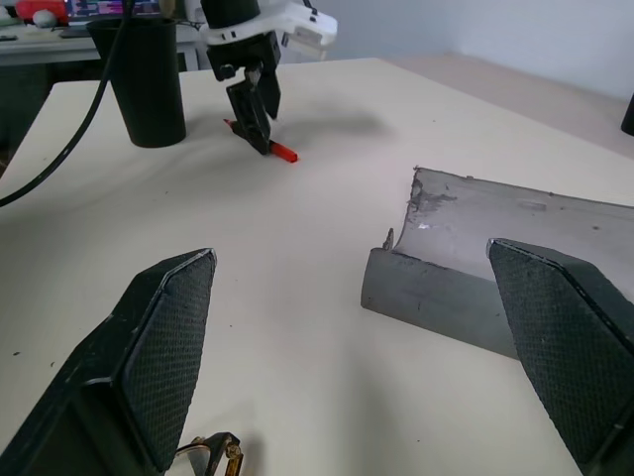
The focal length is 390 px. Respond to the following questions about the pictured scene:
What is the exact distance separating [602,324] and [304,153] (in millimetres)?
366

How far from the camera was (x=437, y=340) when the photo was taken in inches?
8.26

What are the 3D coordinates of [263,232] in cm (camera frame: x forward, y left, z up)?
(29.1, 3.6, 0.4)

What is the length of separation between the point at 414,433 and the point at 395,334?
0.185ft

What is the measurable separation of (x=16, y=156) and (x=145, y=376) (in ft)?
1.445

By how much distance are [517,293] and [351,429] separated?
0.112 m

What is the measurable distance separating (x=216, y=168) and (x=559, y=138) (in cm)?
39.7

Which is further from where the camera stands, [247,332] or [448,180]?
[448,180]

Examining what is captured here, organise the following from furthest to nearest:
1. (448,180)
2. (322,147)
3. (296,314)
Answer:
(322,147) > (448,180) > (296,314)

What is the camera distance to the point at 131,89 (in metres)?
0.370

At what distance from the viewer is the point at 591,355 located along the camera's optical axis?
0.065 m

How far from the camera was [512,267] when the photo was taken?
9.2cm

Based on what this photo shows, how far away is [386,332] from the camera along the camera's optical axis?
215mm

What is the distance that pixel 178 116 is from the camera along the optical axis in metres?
0.413

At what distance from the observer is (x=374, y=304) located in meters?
0.220

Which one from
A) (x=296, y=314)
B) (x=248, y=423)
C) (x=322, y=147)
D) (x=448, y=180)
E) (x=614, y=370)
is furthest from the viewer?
(x=322, y=147)

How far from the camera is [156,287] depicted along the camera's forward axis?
0.233ft

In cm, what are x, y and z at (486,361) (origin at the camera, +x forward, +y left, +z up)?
(19.8, -9.1, -6.3)

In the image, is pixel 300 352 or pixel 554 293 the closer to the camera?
pixel 554 293

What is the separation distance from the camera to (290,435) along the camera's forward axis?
0.168m

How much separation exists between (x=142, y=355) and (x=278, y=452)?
0.124 metres

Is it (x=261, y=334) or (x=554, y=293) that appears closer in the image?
(x=554, y=293)

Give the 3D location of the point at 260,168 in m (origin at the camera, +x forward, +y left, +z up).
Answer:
(0.382, 0.050, 0.069)
